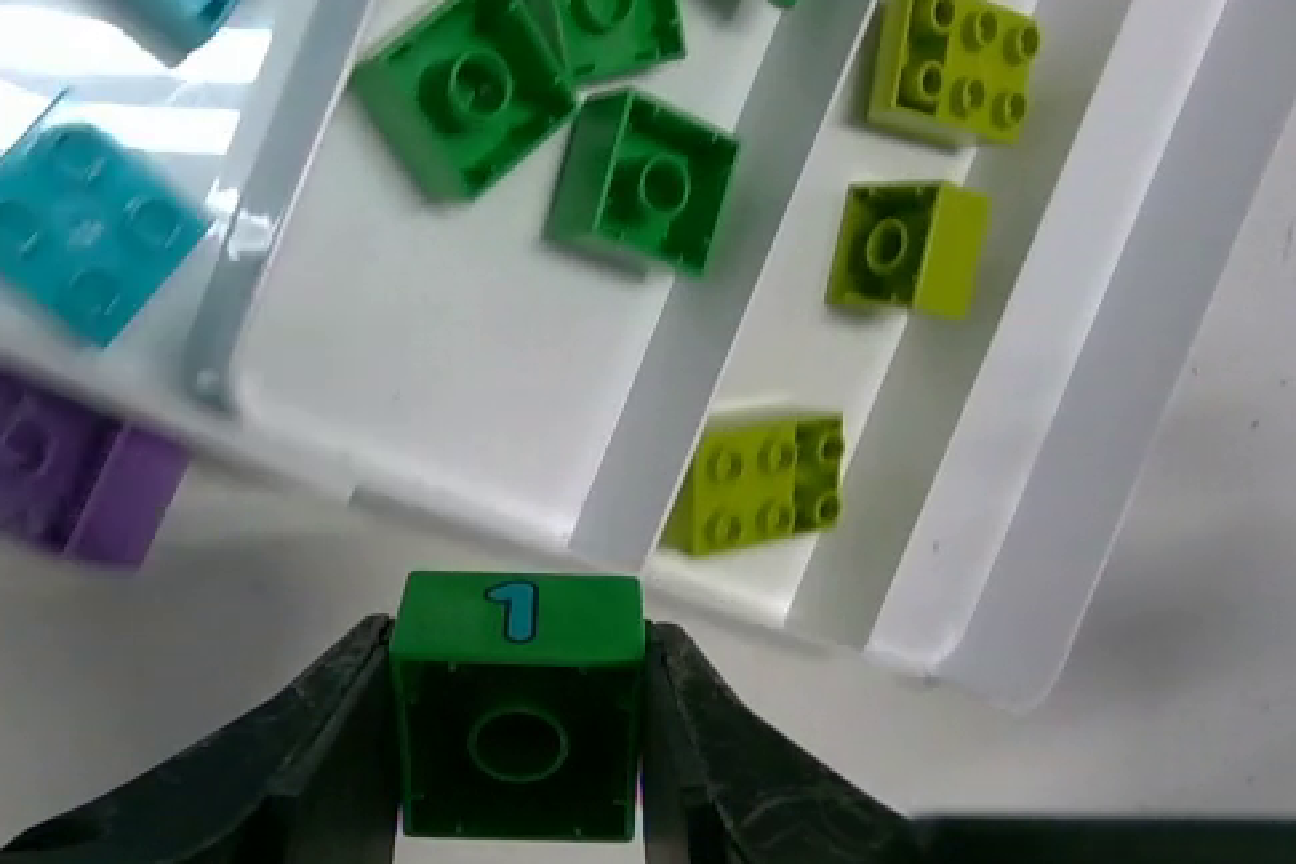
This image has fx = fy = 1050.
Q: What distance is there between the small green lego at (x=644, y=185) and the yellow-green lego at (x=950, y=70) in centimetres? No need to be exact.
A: about 9 cm
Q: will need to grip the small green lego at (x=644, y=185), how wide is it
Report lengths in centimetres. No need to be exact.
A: about 4 cm
